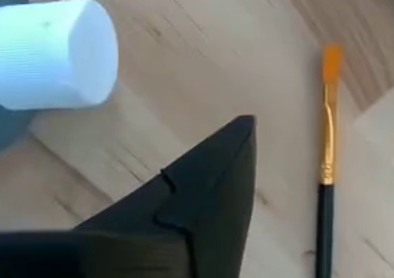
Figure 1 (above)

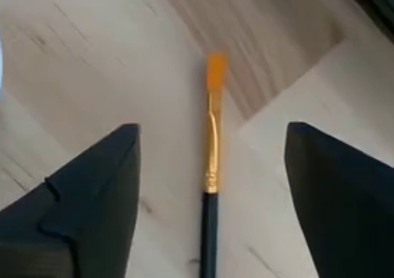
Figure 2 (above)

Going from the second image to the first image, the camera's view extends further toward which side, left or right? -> Left.
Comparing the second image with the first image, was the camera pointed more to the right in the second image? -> Yes.
